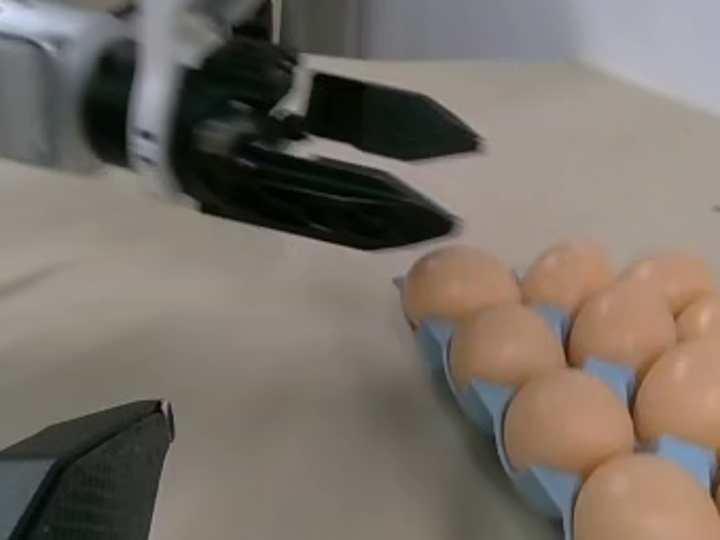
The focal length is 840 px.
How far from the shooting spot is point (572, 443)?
0.860 ft

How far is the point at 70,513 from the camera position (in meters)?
0.074

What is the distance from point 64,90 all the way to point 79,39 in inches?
0.73

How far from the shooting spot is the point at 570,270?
0.348 m

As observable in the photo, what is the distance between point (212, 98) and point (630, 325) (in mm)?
173

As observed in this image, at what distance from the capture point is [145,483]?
95 mm

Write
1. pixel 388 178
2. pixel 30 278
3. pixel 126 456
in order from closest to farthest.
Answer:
pixel 126 456 < pixel 388 178 < pixel 30 278

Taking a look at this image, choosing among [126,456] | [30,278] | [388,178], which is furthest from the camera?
[30,278]

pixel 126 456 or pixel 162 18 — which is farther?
pixel 162 18

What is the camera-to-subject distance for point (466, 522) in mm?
268

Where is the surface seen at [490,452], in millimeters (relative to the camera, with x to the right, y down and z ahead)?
(49, 68, 305)

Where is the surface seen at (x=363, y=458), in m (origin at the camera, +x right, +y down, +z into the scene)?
(0.001, 0.068, 0.298)

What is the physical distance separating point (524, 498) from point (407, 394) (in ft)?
0.246

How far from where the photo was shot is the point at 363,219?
11.28 inches

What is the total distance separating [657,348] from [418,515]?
0.369ft

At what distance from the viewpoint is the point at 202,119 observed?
29.9 centimetres

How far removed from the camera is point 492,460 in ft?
0.986

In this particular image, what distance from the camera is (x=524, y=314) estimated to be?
319mm

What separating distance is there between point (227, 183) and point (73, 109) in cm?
6.8

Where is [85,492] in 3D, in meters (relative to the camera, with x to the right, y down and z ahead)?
(-0.025, 0.021, 0.077)

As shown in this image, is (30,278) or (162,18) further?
(30,278)

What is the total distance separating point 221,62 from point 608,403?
0.179 metres

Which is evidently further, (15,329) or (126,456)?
(15,329)
